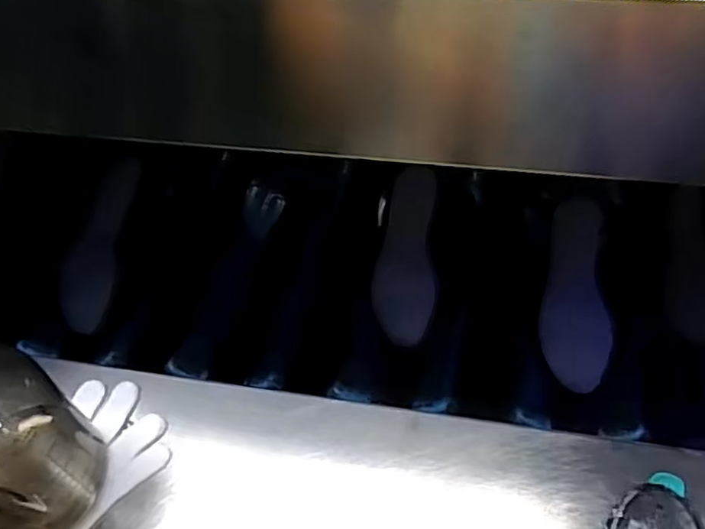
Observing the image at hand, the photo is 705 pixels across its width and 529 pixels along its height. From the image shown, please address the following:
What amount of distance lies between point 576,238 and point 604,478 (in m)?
0.270

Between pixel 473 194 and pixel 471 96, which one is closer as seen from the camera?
pixel 471 96

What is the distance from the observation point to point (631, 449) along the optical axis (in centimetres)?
53.2

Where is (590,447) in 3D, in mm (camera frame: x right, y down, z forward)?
(221, 169, 537)

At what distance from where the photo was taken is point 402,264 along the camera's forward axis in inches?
27.85

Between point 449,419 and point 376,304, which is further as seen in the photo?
point 376,304

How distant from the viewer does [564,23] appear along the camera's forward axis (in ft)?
2.122

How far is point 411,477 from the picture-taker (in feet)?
1.746

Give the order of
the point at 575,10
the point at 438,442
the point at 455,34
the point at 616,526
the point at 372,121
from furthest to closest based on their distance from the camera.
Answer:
1. the point at 372,121
2. the point at 455,34
3. the point at 575,10
4. the point at 438,442
5. the point at 616,526

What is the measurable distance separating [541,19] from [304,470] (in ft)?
1.784

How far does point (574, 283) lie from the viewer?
2.126 feet

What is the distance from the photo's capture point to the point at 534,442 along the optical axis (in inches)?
21.35

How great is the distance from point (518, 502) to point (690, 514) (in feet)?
0.448

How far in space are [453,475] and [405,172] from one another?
1.205 ft

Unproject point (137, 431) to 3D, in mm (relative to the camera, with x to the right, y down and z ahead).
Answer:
(-208, 162, 585)

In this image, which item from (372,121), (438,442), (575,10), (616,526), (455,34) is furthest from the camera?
(372,121)

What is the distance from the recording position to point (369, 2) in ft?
2.318

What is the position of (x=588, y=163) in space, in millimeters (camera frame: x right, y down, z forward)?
(278, -119, 681)

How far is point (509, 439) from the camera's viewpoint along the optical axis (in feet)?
1.786

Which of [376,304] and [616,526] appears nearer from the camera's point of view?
[616,526]

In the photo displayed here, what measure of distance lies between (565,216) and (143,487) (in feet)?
1.725

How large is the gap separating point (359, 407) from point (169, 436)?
0.607 feet

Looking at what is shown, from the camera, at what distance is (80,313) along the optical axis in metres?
0.746
